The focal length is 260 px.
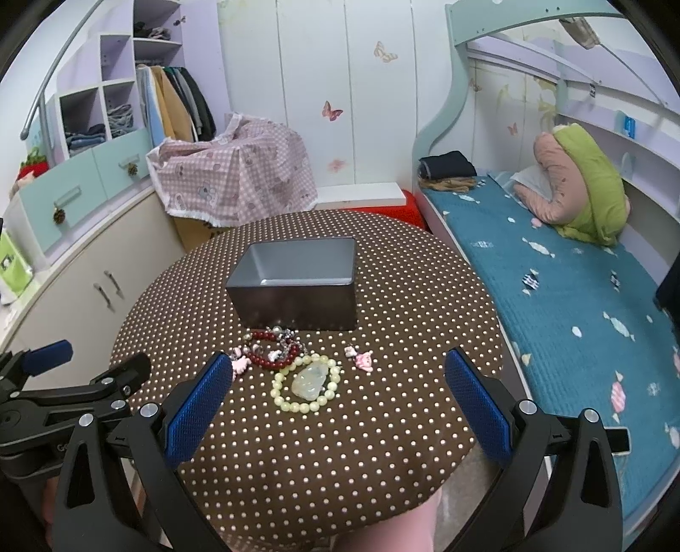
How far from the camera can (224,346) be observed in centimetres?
29.5

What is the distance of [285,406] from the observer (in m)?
0.22

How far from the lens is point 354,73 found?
3.898 feet

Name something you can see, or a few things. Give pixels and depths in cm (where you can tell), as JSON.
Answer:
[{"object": "dark red bead bracelet", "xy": [272, 364]}, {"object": "small pink charm", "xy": [361, 359], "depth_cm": 25.9}, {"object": "jade pendant", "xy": [308, 382], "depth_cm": 24.0}, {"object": "round brown polka-dot table", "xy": [382, 425], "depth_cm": 20.5}, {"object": "red stool", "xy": [382, 208]}, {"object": "blue cover", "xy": [573, 297]}]

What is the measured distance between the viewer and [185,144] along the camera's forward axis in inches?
37.52

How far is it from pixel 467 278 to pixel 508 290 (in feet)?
1.65

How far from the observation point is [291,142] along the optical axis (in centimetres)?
126.1

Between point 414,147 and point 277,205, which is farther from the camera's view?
point 414,147

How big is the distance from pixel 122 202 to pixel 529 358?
1518mm

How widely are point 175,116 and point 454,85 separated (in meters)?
1.59

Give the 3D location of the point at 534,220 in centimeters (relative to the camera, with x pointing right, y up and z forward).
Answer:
(103.2, 32.2, 104.8)

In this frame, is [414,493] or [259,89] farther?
[259,89]

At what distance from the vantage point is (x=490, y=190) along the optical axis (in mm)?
1330

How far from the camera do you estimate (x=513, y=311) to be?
63.1 cm

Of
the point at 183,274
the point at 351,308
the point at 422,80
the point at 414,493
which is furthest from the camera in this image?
the point at 422,80

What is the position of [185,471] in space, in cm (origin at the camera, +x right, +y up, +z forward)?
(-14.3, -17.9, 17.0)

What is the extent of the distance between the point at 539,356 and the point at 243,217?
1059mm

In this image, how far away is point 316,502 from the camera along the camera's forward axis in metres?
0.15
